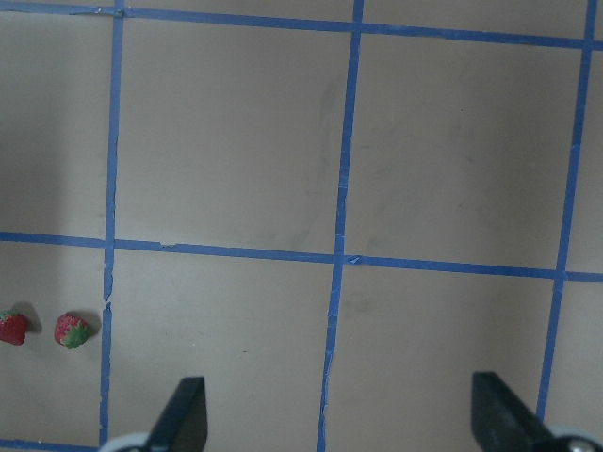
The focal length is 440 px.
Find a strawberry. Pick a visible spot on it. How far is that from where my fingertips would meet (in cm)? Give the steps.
Where the fingertips would meet: pixel (336, 384), depth ≈ 16.0 cm
Strawberry: pixel (72, 330), depth ≈ 45.2 cm
Ahead = object depth − fingertip depth = 45.2 − 16.0 = 29.2 cm
Right of the fingertips ≈ -25.1 cm
Down from the fingertips ≈ 4.9 cm
Total distance = √(ahead² + right² + down²) = √(29.2² + (-25.1)² + 4.9²) = 38.8 cm
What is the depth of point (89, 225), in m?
0.46
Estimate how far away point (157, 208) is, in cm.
46.0
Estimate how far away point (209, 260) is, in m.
0.47
